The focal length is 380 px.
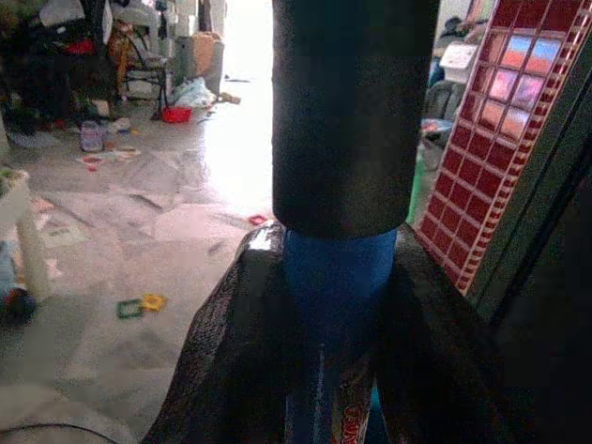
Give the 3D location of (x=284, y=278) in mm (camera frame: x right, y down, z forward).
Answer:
(-2, 11, 72)

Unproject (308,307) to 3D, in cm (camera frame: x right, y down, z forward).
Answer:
(0.2, 1.6, 7.0)

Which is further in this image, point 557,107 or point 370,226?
point 557,107

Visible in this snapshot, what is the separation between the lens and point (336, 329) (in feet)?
0.232

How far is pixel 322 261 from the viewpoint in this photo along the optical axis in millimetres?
64

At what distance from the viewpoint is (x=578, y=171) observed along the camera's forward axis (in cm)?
59.9

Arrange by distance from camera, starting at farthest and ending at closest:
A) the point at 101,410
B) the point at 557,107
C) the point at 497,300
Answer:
the point at 101,410, the point at 497,300, the point at 557,107

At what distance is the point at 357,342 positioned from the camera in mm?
73

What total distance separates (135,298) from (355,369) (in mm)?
1282

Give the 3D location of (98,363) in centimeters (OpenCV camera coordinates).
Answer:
(-52.2, 37.6, 100.9)

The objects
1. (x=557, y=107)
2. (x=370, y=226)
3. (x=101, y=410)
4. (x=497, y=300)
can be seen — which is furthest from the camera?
(x=101, y=410)

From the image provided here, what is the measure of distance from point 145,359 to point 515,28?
111.3 centimetres

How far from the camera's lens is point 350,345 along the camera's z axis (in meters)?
0.073

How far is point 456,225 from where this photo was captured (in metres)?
0.733

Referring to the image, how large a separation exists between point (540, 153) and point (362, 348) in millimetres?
636

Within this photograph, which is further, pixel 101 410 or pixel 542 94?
pixel 101 410

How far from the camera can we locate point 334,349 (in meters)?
0.074

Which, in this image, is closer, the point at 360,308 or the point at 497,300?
the point at 360,308

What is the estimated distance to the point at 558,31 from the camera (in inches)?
21.10

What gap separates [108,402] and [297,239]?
1.072 metres

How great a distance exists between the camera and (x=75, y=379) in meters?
0.964

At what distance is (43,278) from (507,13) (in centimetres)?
130.5

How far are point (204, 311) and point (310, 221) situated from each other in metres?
0.027
